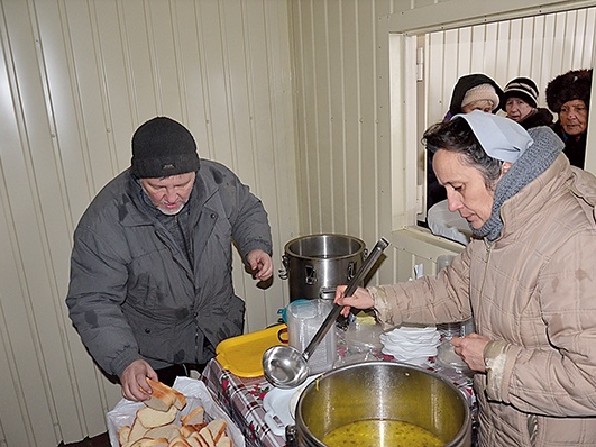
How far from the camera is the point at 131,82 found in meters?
2.50

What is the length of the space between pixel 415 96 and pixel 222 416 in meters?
1.57

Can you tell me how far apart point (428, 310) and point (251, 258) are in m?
0.90

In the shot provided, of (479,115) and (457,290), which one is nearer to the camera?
(479,115)

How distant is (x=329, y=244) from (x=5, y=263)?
1.61 m

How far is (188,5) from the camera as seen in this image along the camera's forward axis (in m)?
2.54

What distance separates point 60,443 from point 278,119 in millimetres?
2185

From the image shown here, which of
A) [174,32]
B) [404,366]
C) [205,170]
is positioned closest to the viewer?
[404,366]

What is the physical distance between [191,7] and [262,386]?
6.62 ft

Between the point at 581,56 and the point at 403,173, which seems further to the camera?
the point at 581,56

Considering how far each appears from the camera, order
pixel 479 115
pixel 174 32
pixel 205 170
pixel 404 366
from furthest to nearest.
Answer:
pixel 174 32 > pixel 205 170 > pixel 404 366 > pixel 479 115

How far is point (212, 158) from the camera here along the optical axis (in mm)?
2770

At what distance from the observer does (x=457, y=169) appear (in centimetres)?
108

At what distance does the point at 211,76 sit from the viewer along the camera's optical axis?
8.77 feet

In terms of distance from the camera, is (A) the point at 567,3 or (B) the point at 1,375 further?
(B) the point at 1,375

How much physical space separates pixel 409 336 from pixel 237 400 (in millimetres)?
572

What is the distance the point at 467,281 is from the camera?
136cm

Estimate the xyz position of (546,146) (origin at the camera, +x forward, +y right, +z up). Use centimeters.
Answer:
(99, 51, 16)

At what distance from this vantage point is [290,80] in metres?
2.89

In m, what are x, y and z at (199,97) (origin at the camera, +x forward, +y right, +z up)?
(2.67, -0.54, 0.69)

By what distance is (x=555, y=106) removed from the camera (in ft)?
7.30

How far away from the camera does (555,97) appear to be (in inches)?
87.4

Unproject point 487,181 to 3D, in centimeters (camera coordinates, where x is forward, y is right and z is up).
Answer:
(107, 42, 9)
